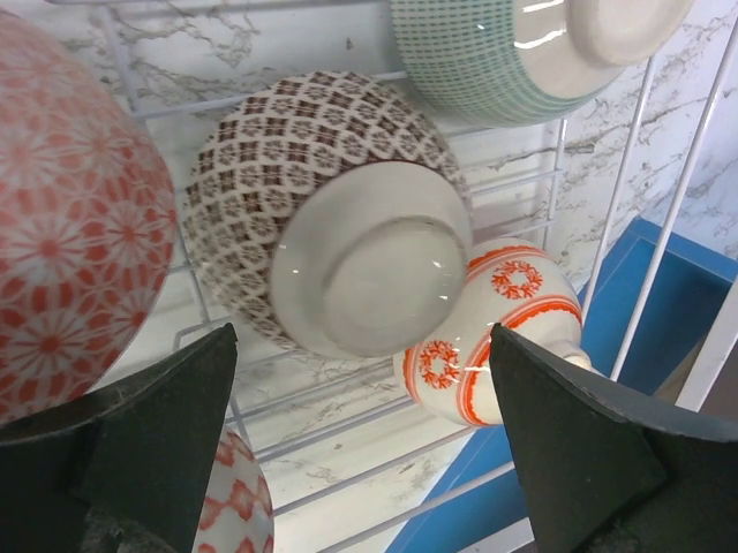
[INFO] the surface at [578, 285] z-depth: 12.9 in
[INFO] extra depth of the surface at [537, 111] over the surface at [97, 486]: 3.7 in
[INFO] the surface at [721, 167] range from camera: 12.8 in
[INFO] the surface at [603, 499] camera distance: 3.1 in
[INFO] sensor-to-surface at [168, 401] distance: 4.0 in
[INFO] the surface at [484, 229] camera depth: 10.4 in
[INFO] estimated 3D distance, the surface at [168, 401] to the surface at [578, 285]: 11.9 in
